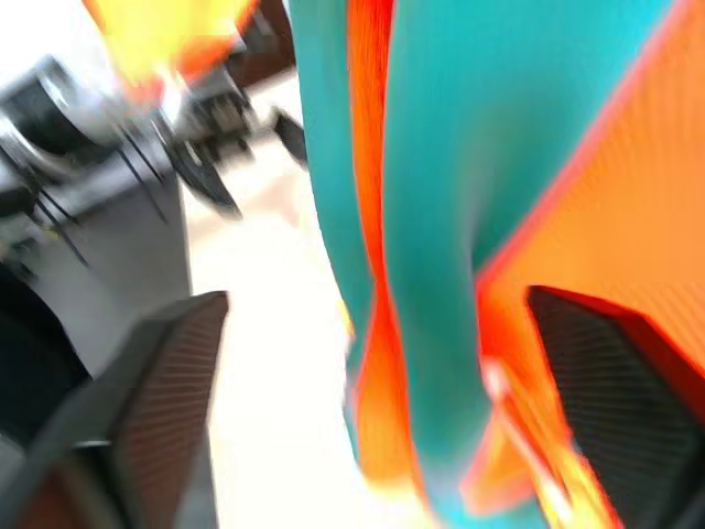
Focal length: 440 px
Is the camera closer to point 171,487 than to point 553,320? yes
Is the camera closer to point 111,420 than to point 308,514? yes
Is the camera closer to point 600,224 than to point 643,24? no
What is the distance between the camera and point 659,101, in metres? 0.091 metres
How long would a straight line from point 111,420 to point 600,224 be, in metres? 0.116 metres
What's the 3D distance point 643,24 to point 171,487, in metres? 0.112 metres
